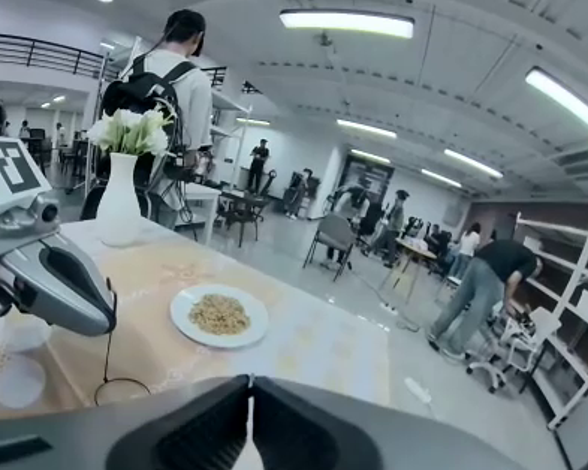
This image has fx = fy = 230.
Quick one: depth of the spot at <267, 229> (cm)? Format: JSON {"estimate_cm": 421.3}
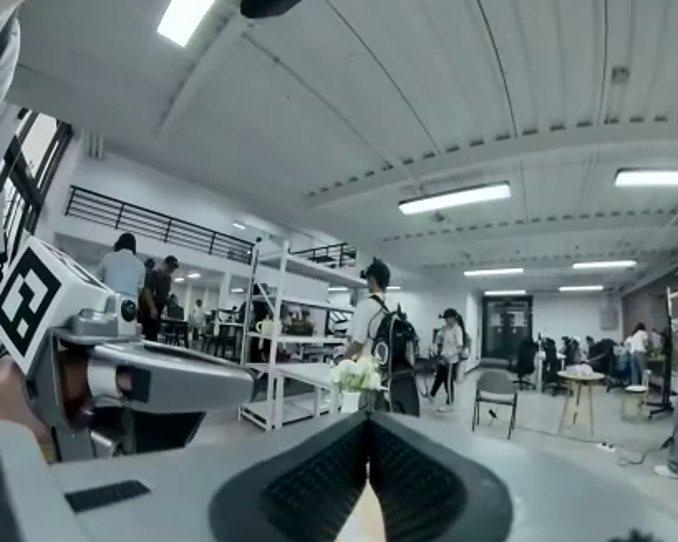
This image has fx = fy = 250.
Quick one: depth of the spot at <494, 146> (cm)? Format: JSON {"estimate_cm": 186.9}
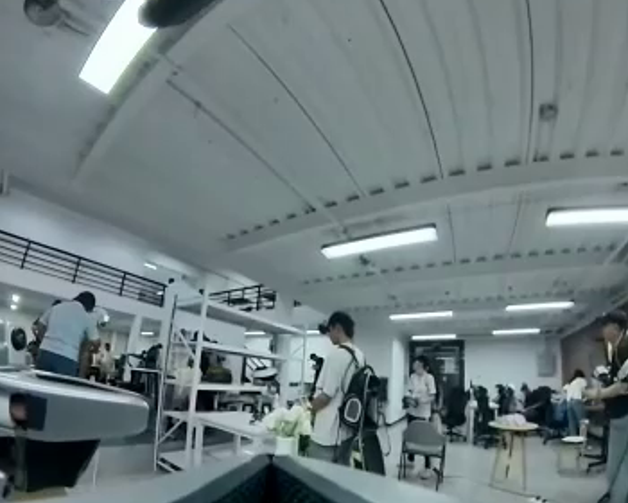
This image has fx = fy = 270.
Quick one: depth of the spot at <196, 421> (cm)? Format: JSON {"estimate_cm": 197.3}
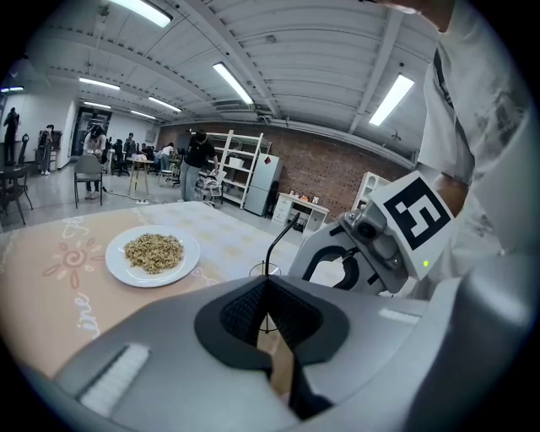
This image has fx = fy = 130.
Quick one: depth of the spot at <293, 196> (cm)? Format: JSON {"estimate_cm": 319.8}
